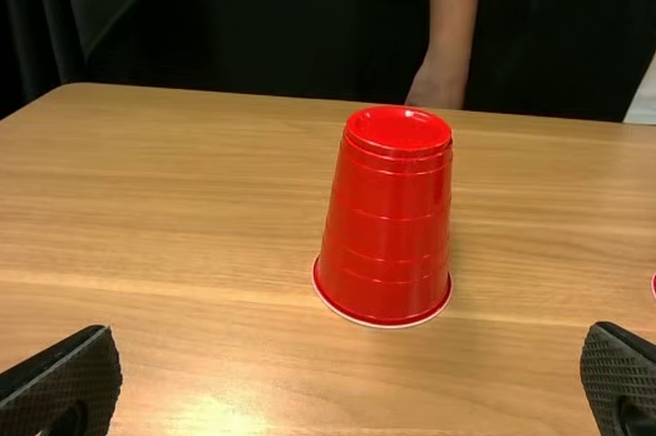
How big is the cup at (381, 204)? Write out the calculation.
Physical span ≈ 13.4 cm
Edges: (381, 107), (381, 326)
Span in pixels = 326 - 107 = 219 px
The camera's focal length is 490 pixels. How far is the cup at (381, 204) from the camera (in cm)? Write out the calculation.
Distance from the camera = focal length × physical span / span in pixels = 490 × 13.4 / 219 = 30.0 cm
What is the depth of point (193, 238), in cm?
36.2
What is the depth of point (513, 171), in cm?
48.1
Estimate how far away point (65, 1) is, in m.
0.668
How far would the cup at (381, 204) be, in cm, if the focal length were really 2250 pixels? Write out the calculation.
Distance from the camera = focal length × physical span / span in pixels = 2250 × 13.4 / 219 = 137.7 cm
